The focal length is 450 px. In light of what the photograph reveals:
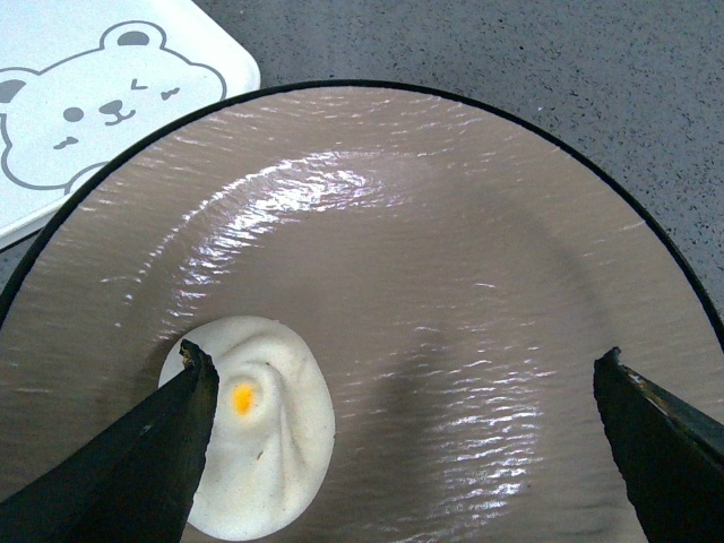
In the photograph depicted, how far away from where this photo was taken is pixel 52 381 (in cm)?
12.5

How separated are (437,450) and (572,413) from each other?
0.154 ft

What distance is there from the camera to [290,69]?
0.856 ft

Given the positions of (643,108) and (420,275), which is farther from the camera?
(643,108)

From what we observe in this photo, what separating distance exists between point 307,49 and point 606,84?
0.185 metres

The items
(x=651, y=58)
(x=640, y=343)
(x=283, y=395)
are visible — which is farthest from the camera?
(x=651, y=58)

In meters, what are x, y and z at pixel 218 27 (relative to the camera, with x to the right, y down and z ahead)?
(-0.081, -0.143, 0.255)

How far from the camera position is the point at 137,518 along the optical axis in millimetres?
71

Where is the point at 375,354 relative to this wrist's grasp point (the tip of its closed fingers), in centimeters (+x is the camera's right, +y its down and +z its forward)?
(-0.4, 0.5, 5.3)

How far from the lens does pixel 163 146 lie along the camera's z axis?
0.159m

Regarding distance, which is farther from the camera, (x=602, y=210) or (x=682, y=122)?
(x=682, y=122)

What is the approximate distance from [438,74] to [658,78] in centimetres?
14.3

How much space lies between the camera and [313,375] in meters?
0.135

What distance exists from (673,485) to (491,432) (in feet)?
0.235

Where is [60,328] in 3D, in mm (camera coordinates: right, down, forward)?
(-88, 15, 131)

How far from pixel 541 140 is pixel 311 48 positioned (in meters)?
0.162

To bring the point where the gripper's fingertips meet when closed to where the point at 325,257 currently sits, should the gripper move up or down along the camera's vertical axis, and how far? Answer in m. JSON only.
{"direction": "up", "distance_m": 0.029}

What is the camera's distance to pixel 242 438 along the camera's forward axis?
115mm

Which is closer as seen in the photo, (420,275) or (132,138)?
(420,275)

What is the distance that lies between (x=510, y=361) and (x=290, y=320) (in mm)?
78

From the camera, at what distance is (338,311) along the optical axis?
0.161 m

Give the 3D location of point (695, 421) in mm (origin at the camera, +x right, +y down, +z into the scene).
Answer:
(57, 24, 76)

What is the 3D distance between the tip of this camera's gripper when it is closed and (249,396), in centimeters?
4.3

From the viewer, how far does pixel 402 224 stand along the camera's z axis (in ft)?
0.587

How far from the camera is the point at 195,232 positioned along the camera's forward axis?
0.162 meters

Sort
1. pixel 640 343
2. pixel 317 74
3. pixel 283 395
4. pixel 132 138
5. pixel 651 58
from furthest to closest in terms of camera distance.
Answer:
pixel 651 58 → pixel 317 74 → pixel 132 138 → pixel 640 343 → pixel 283 395

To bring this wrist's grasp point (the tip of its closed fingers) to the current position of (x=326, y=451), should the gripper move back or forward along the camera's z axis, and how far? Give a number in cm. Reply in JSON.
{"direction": "forward", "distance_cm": 2.5}
